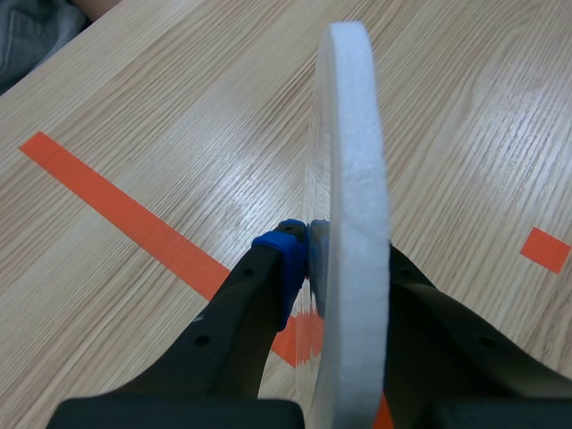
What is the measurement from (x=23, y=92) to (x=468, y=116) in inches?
13.35

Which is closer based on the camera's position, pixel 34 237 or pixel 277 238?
pixel 277 238

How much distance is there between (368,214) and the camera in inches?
2.49

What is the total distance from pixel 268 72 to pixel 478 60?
0.146m

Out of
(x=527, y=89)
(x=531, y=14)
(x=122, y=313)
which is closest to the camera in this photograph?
(x=122, y=313)

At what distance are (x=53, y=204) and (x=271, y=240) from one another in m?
0.197

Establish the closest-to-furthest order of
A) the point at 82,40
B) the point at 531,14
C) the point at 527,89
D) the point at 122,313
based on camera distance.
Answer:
the point at 122,313 < the point at 527,89 < the point at 531,14 < the point at 82,40

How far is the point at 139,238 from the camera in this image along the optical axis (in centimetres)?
21.7

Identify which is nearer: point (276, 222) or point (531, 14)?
point (276, 222)

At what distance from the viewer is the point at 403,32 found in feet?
0.845

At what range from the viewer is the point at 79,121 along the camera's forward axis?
263 millimetres

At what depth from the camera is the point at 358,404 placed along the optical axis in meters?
0.063

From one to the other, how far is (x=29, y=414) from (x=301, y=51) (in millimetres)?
283

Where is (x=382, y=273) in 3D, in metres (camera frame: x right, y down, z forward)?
(0.017, 0.009, 0.062)

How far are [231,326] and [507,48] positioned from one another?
271 millimetres

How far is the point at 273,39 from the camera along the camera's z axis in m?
0.272

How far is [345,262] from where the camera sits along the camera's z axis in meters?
0.063

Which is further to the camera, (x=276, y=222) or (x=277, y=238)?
(x=276, y=222)

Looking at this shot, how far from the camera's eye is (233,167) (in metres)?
0.229

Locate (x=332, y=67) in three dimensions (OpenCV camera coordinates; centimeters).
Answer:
(0.9, -3.2, 7.3)

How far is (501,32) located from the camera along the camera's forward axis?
0.246 meters

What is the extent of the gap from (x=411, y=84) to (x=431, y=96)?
0.016m

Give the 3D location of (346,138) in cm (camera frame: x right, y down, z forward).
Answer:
(1.1, -1.6, 6.6)
